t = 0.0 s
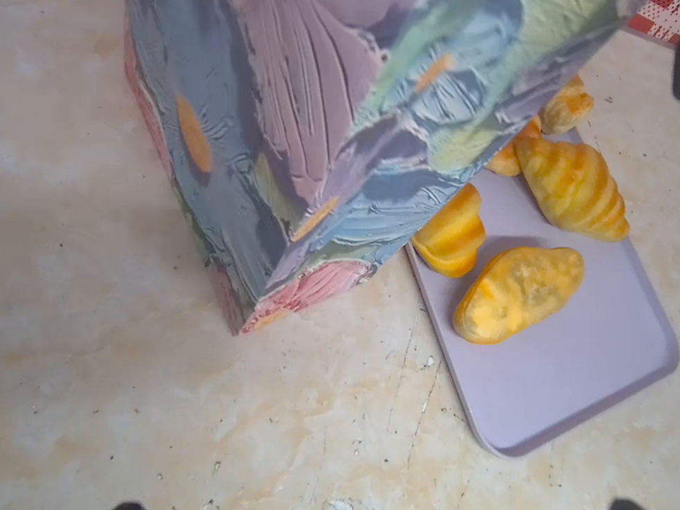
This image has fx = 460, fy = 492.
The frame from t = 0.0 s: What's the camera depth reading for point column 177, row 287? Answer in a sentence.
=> The depth of point column 177, row 287 is 31.8 cm.
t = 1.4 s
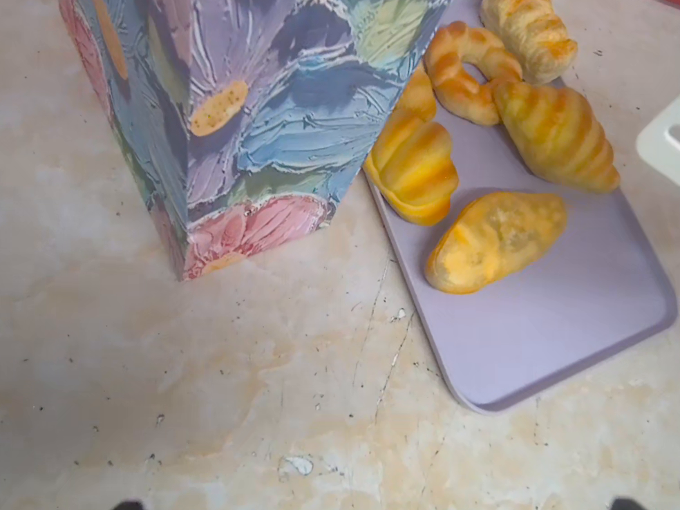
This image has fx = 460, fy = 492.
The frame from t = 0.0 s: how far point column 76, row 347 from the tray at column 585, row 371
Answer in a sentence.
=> The tray at column 585, row 371 lies at a distance from point column 76, row 347 of about 39.6 cm.
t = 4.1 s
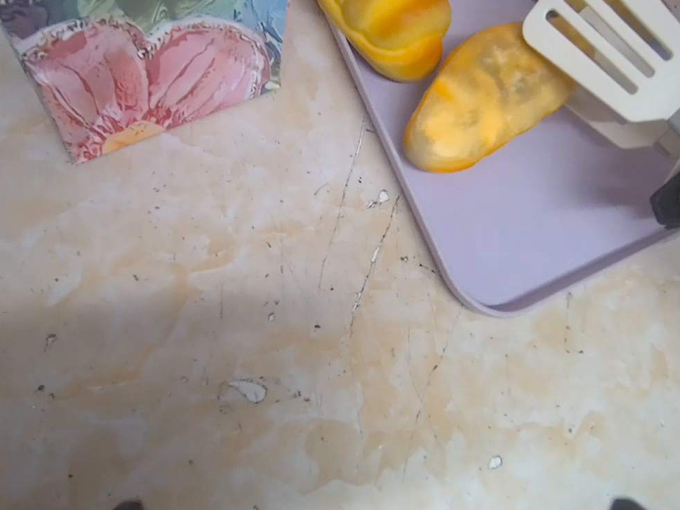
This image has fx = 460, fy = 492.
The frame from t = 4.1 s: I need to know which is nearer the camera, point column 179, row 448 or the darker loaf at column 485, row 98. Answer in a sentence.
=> When point column 179, row 448 and the darker loaf at column 485, row 98 are compared by distance to the camera, the closer is point column 179, row 448.
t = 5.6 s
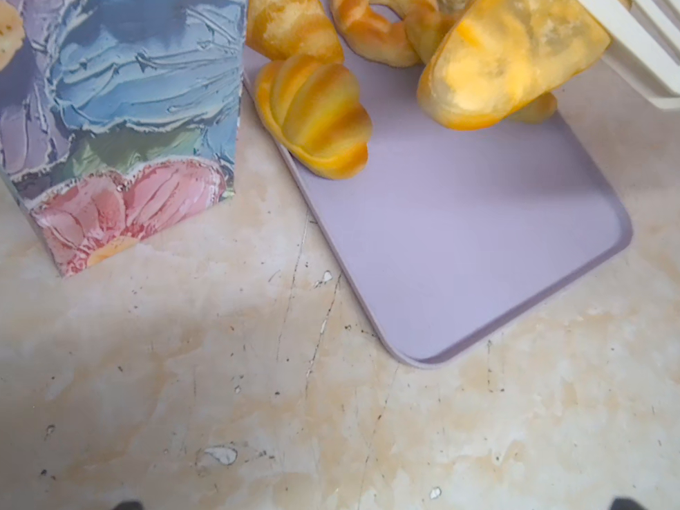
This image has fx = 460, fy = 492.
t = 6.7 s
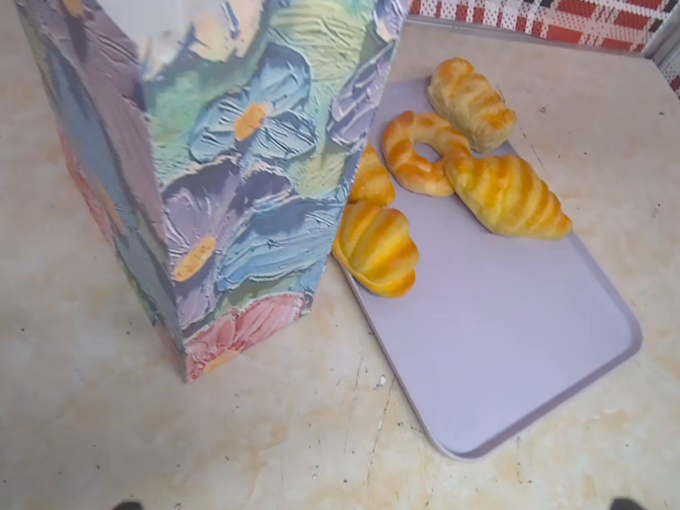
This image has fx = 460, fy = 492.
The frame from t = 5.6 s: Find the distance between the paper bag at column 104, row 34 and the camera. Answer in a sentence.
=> The distance from the camera to the paper bag at column 104, row 34 is 16.6 cm.
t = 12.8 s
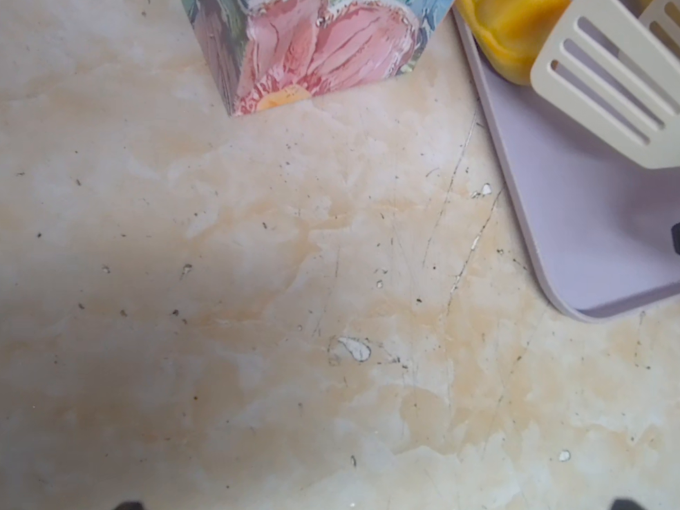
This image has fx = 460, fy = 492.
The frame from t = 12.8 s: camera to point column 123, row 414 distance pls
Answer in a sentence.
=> Point column 123, row 414 sits 19.1 cm from the camera.
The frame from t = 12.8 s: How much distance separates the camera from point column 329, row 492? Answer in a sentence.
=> Point column 329, row 492 appears at a camera distance of 20.3 cm.
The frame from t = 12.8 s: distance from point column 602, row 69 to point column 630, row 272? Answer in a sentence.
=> As the crow flies, point column 602, row 69 to point column 630, row 272 is 12.1 cm.
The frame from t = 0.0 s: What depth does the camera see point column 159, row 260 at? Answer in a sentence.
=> From the lens, point column 159, row 260 is about 32.1 cm away.
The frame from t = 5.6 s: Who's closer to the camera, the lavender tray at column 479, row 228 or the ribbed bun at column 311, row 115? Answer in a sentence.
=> Of the two, the lavender tray at column 479, row 228 and the ribbed bun at column 311, row 115, the one nearest the camera is the ribbed bun.
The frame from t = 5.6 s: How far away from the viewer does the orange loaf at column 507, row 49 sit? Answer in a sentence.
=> The camera is separated from the orange loaf at column 507, row 49 by 21.7 cm.
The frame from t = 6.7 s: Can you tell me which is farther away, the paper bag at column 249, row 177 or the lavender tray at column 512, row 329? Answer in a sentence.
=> Of the paper bag at column 249, row 177 and the lavender tray at column 512, row 329, the more distant from the viewpoint is the lavender tray.
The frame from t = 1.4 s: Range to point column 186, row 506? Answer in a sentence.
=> Relative to the camera, point column 186, row 506 sits at a depth of 25.5 cm.
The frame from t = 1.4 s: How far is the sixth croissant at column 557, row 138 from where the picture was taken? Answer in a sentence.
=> The camera sees the sixth croissant at column 557, row 138 at a depth of 38.9 cm.
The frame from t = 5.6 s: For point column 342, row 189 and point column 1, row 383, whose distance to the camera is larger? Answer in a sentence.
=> Of point column 342, row 189 and point column 1, row 383, the more distant from the viewpoint is point column 342, row 189.
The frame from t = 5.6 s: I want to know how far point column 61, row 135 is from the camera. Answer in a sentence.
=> Looking through the camera, point column 61, row 135 is about 18.8 cm away.
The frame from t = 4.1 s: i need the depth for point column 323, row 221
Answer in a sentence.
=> In camera coordinates, point column 323, row 221 has a depth of 24.7 cm.
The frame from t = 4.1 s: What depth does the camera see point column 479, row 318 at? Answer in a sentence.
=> The image puts point column 479, row 318 at a depth of 24.9 cm.
